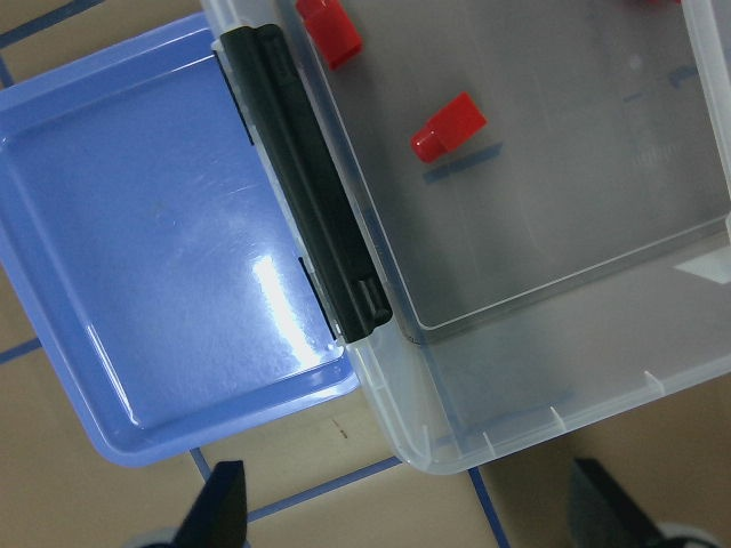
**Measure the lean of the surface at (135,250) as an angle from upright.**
90 degrees

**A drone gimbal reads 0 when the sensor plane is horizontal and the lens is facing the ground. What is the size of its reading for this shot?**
10 degrees

